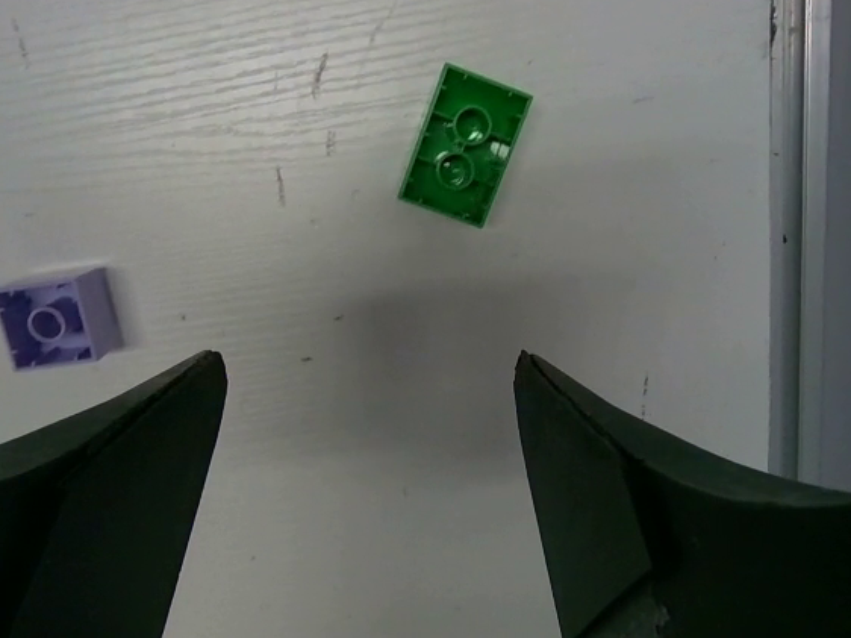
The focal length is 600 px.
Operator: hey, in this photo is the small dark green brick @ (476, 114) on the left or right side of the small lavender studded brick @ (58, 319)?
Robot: right
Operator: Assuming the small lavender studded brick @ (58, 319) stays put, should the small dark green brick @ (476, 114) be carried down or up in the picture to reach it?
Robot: down
